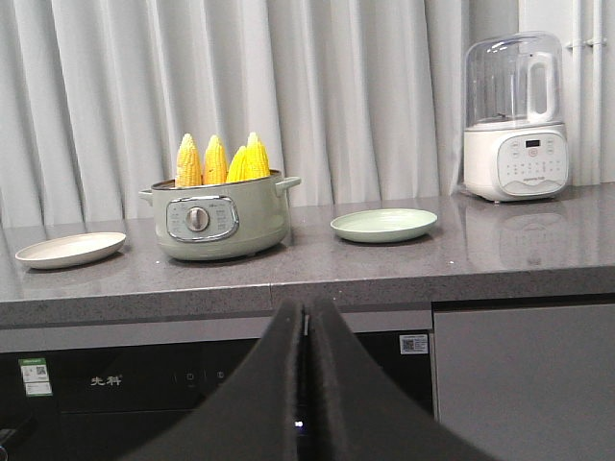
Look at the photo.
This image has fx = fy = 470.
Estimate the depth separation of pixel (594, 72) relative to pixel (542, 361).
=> 491 millimeters
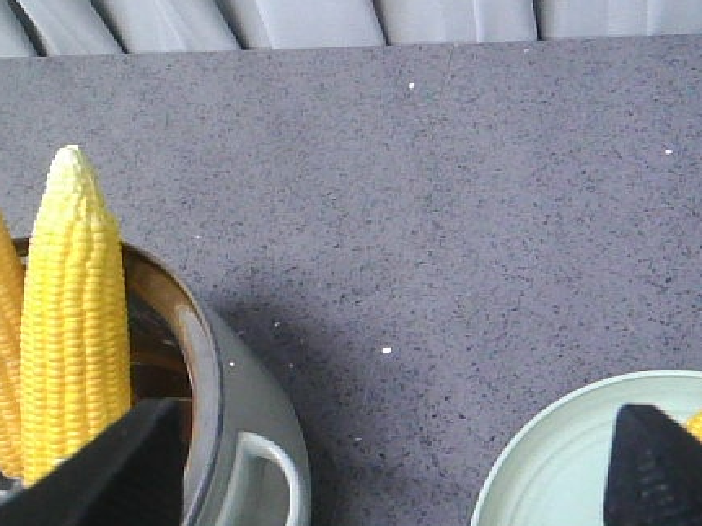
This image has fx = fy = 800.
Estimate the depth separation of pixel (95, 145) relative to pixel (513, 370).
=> 226 millimeters
